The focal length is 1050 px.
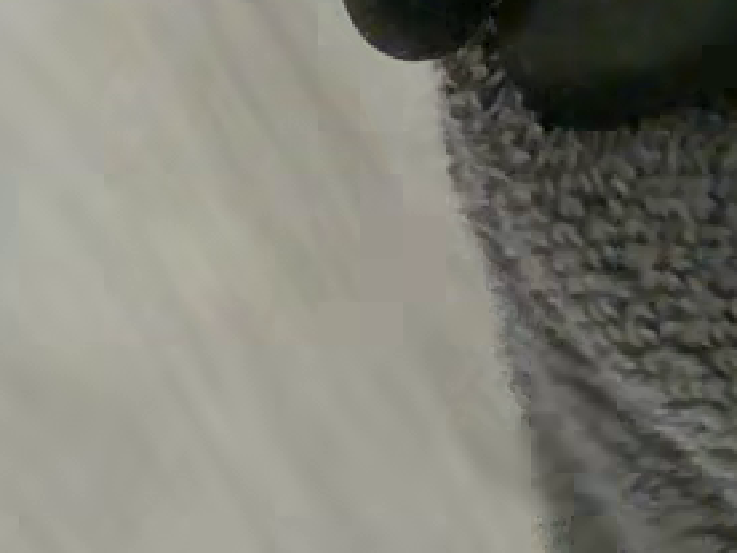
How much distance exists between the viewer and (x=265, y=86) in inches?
22.98

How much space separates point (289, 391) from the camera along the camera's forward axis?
590 mm

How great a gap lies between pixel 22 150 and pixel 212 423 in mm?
173

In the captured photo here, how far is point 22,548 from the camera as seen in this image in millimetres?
553

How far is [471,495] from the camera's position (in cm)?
62.1

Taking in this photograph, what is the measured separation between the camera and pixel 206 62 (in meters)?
0.57

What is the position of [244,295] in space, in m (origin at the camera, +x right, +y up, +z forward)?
(-0.066, -0.009, 0.582)

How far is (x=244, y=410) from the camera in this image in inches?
22.96

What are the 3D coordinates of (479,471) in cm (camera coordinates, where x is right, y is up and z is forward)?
(6.5, -11.1, 62.2)

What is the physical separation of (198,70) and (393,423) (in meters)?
0.23

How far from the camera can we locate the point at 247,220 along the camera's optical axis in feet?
1.91

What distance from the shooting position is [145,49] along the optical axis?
1.854 feet

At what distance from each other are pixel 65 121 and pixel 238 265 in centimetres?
11.9

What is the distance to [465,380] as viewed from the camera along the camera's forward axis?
61.9 cm

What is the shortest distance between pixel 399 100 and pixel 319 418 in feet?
0.61

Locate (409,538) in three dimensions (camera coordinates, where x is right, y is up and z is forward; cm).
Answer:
(2.4, -14.5, 61.0)
